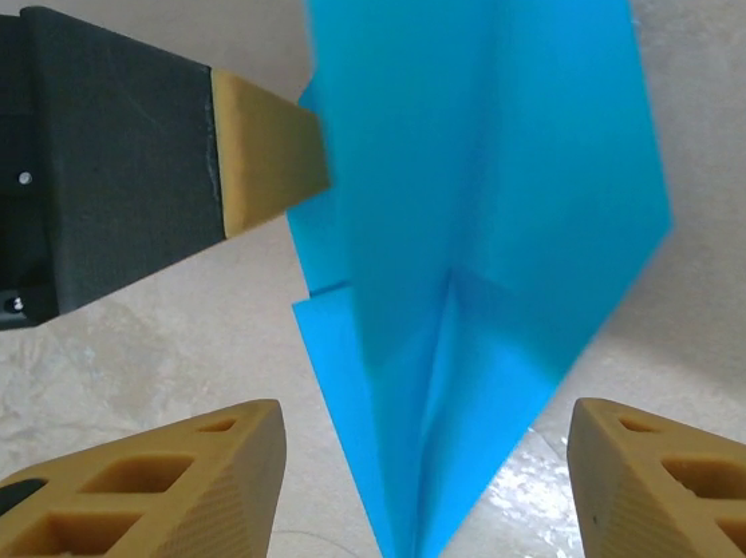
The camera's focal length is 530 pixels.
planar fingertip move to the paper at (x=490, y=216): 0.6 inches right; 0.5 inches up
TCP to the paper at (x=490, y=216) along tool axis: 2.3 inches
